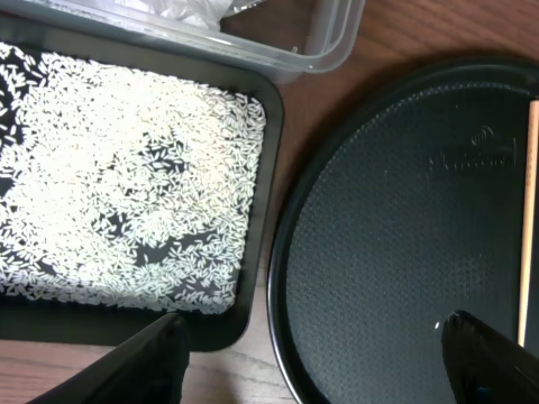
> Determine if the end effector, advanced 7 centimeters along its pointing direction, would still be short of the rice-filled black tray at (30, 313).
yes
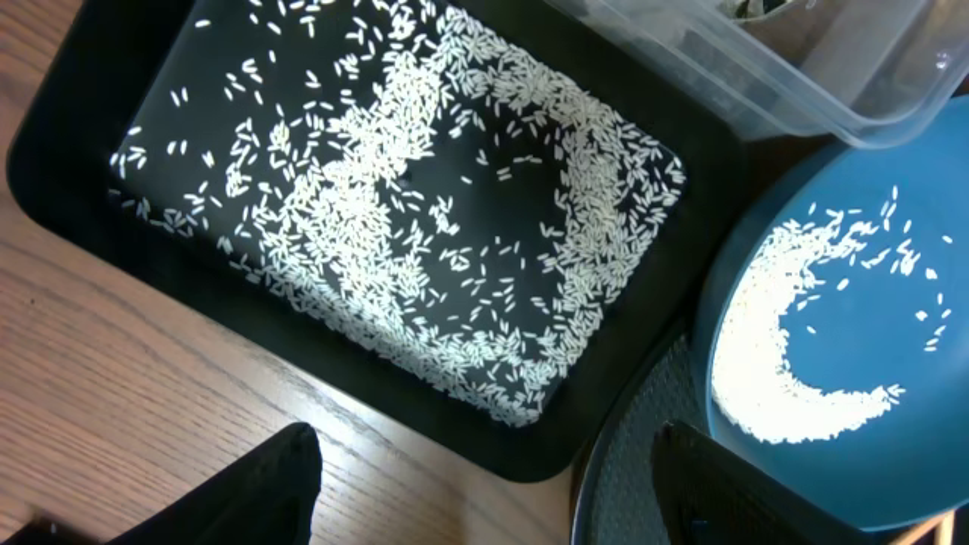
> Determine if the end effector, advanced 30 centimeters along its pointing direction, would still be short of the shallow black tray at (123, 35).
no
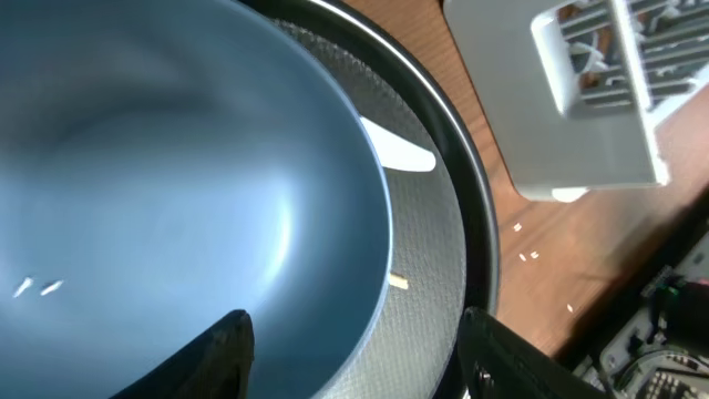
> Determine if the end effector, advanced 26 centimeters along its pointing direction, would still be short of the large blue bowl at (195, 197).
no
